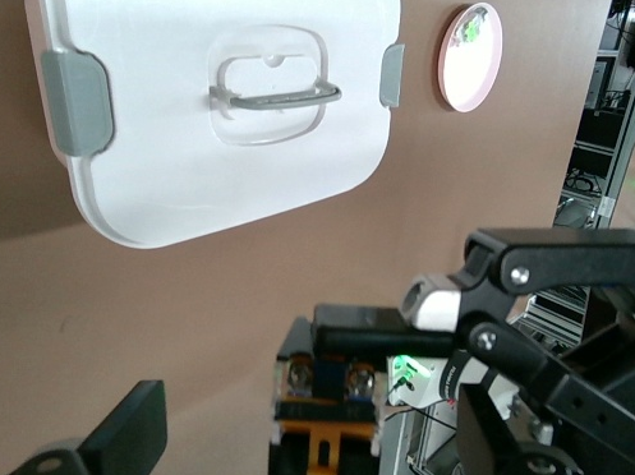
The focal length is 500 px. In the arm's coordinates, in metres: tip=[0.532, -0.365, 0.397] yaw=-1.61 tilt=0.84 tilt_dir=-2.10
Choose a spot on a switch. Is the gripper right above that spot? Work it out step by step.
Switch: pixel (326, 434)
Spot straight below the gripper: (311, 409)
Error right in the image ≈ -0.003 m
Error up in the image ≈ -0.002 m
Image right, in the arm's axes = (cos(yaw), sin(yaw)) = (cos(-1.61), sin(-1.61)) = (-0.039, -0.999)
Image up, in the arm's axes = (-sin(yaw), cos(yaw)) = (0.999, -0.039)
Move = error right · image right + error up · image up = -0.003 · (-0.039, -0.999) + (-0.002) · (0.999, -0.039) = (-0.002, 0.003) m
Goal = tip + move = (0.532, -0.365) + (-0.002, 0.003) = (0.530, -0.362) m
Length of the move = √((-0.002)² + 0.003²) = 0.004 m
Lined up (within 0.02 m)? 0.004 < 0.02, so yes
